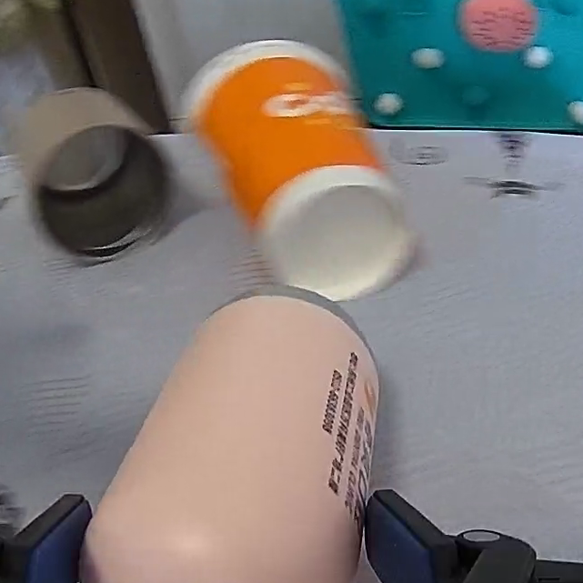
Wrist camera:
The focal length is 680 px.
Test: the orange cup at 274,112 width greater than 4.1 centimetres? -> yes
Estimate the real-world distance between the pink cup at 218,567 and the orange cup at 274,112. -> My estimate is 23.0 centimetres.
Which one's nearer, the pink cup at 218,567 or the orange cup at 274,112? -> The pink cup sits closer.
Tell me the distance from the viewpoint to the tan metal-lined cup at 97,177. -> 34.3 centimetres from the camera.
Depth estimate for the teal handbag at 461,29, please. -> Somewhere near 62.8 centimetres.
